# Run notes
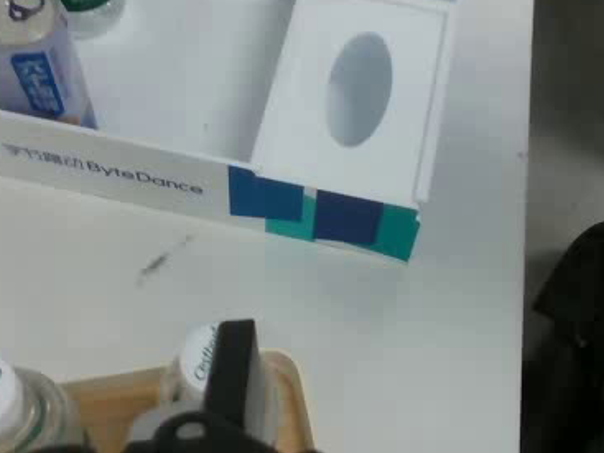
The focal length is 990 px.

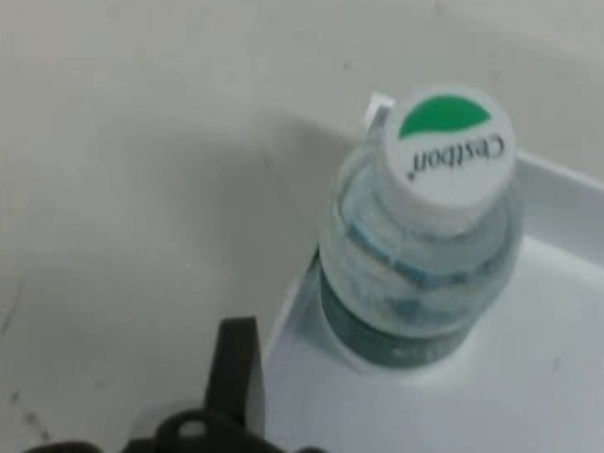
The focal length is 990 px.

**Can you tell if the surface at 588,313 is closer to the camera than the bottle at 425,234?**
No

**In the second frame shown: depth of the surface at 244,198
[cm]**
40.8

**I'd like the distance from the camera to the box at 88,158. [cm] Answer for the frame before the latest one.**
62.9

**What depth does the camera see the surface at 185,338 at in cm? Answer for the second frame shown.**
39.4

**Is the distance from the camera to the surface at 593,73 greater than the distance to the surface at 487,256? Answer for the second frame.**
Yes

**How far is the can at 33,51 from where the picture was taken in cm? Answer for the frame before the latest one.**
55.7

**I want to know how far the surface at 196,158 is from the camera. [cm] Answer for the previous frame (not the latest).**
59.9

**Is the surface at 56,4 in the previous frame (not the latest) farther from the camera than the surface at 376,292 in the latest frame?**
Yes

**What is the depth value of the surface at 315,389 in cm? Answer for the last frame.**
38.4

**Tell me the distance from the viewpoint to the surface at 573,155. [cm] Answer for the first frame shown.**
152.3

